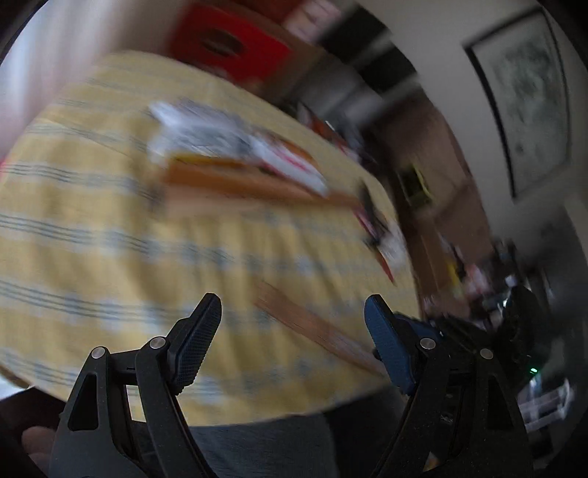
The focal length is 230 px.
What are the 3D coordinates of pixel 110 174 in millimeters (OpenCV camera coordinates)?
(-139, -48, 127)

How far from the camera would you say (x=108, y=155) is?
130 mm

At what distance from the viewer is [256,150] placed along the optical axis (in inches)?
8.46

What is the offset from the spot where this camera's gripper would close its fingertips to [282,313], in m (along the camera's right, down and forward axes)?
(-0.007, 0.028, 0.047)

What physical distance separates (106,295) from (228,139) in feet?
0.539

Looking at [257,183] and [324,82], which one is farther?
[324,82]

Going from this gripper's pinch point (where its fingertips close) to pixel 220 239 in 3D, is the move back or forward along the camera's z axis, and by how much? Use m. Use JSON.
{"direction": "forward", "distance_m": 0.042}

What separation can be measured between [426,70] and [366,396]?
131.2 centimetres

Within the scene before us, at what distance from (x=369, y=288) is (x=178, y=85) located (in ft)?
1.184

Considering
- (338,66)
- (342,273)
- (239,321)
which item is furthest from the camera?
(338,66)

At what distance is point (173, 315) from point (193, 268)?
0.037m

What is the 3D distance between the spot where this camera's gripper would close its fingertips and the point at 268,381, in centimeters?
7.0

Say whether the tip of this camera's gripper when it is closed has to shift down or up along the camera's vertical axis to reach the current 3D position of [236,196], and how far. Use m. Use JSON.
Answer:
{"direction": "up", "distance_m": 0.069}

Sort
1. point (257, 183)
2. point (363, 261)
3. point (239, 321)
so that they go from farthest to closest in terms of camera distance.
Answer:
point (363, 261) → point (257, 183) → point (239, 321)

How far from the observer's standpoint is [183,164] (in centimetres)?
14.0

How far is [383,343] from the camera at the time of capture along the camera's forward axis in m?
0.085

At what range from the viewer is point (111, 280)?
10.5 cm

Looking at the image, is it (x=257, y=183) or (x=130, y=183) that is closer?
(x=130, y=183)

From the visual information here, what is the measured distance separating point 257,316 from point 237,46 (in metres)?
0.590

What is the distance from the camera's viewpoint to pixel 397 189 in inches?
27.23

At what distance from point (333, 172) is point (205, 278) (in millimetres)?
277

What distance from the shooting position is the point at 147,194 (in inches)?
5.70

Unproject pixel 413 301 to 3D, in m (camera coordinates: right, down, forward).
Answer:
(0.221, 0.117, 0.357)

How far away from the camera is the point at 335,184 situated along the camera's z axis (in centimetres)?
33.9

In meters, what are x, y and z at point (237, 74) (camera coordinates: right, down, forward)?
(-0.143, -0.430, 0.476)

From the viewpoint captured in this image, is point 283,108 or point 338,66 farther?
point 338,66

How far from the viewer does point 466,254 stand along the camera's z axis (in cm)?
154.2
